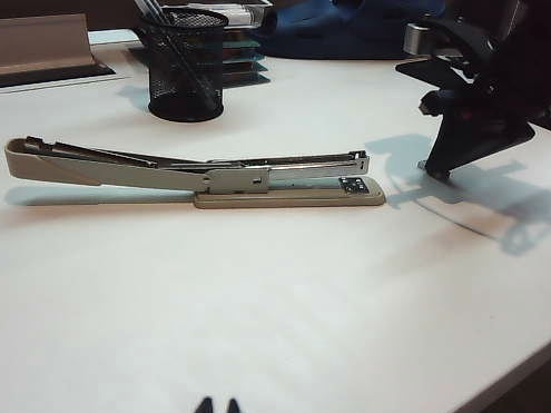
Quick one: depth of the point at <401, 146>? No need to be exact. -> Approximately 21 in.
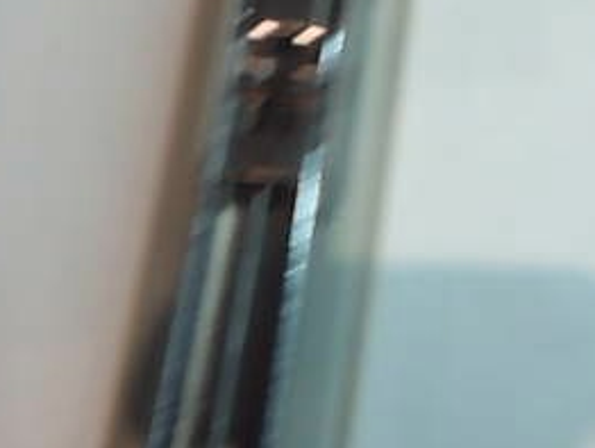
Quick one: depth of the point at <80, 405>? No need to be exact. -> Approximately 7 in.
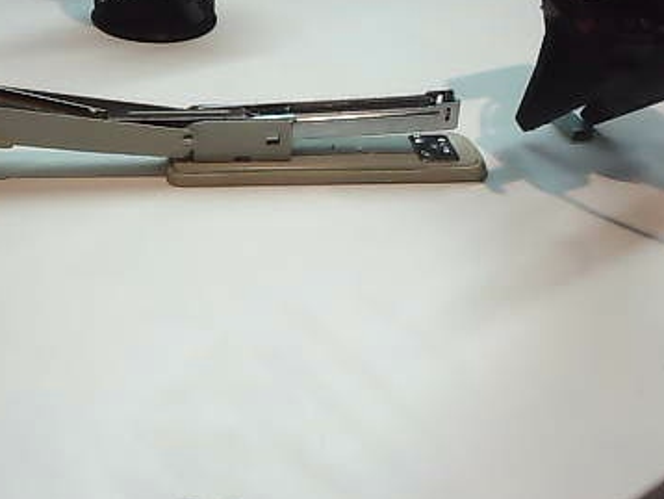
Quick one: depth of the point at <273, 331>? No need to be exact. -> Approximately 13 in.
